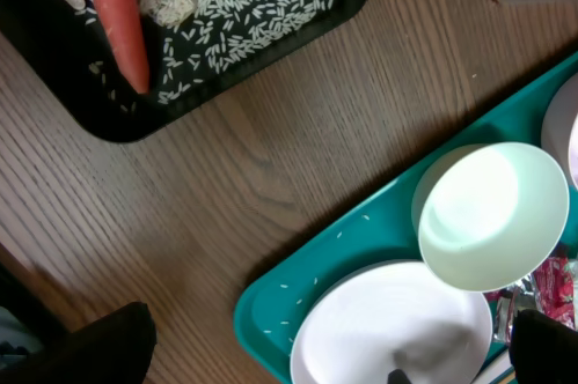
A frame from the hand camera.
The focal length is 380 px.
### If air were blown at the black tray at pixel <60, 45> from the outside inward toward the photo's middle, which way would the black tray at pixel <60, 45> be pushed, left or right? Format: JSON
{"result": "right"}

### To bring the carrot at pixel <122, 31> to the middle of the view, should the viewport pan right or left? Format: JSON
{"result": "left"}

### With the camera held level facing north, which way from centre lies the black tray at pixel <60, 45>, east or west? Format: JSON
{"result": "west"}

### To get the carrot at pixel <122, 31> out of the picture by the longest sideways route, do I slide it left or right? Format: JSON
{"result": "right"}

